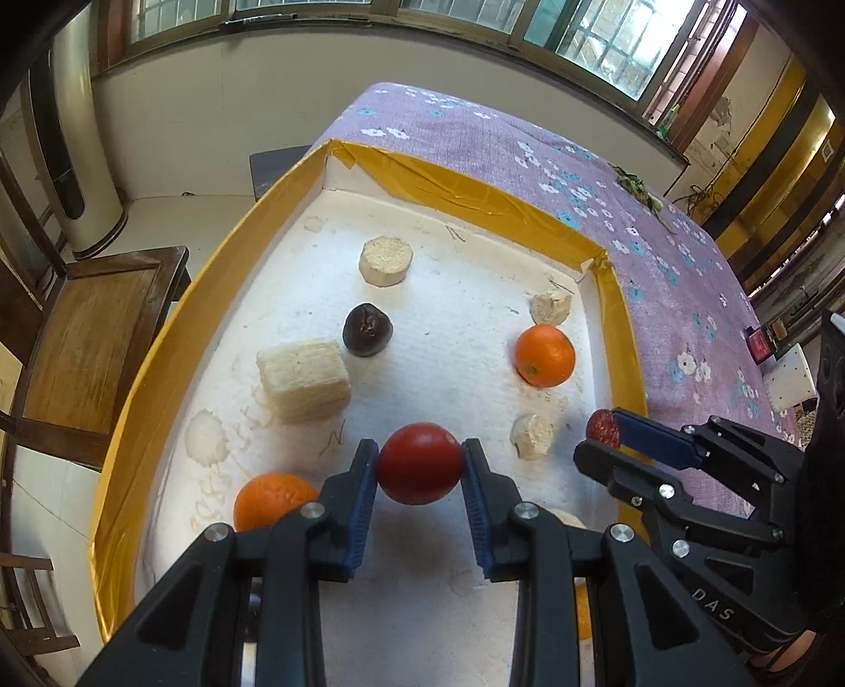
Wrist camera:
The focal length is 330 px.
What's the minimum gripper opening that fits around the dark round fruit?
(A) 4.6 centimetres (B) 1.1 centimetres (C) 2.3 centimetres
(C)
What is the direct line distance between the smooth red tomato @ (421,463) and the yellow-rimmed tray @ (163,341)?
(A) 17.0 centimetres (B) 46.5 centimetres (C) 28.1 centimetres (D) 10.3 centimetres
(D)
